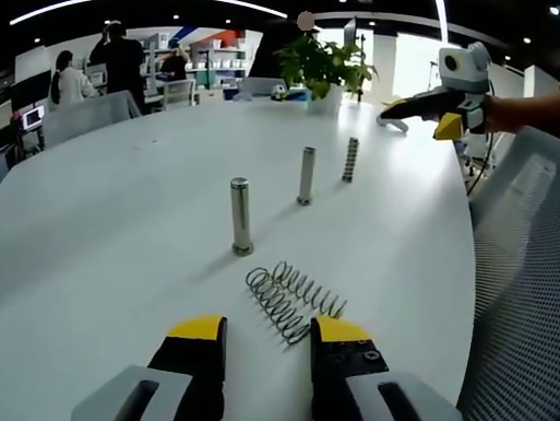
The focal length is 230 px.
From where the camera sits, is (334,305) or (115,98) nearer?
(334,305)

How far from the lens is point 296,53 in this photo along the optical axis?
0.71m

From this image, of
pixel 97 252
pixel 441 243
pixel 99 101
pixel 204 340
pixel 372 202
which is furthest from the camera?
pixel 99 101

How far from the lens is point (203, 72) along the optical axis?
350.2cm

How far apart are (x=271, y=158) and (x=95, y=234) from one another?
0.28m

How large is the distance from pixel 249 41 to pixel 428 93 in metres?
6.25

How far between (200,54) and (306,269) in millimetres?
4620

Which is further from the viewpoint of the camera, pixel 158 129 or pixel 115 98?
pixel 115 98

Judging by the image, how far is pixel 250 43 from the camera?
4.80 metres

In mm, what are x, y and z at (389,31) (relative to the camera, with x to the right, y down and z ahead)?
(2494, -4044, 3609)

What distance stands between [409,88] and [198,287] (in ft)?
17.25

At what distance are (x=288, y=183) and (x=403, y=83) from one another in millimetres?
5143

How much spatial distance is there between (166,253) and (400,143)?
0.60m

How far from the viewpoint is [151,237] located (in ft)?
0.61

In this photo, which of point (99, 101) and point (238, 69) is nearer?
point (99, 101)

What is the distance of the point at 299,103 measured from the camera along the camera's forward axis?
119.3 centimetres

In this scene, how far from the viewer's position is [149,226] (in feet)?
0.66

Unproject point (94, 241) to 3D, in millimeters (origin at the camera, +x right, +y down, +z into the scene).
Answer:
(-183, 30, 173)

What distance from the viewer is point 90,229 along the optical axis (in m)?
0.19

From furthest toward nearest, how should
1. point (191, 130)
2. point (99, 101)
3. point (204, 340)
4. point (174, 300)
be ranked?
point (99, 101) > point (191, 130) > point (174, 300) > point (204, 340)

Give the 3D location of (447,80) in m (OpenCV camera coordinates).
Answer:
(0.245, -0.189, 0.231)

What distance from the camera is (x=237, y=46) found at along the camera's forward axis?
4.71 m

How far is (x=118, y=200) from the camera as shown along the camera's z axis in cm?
23.9
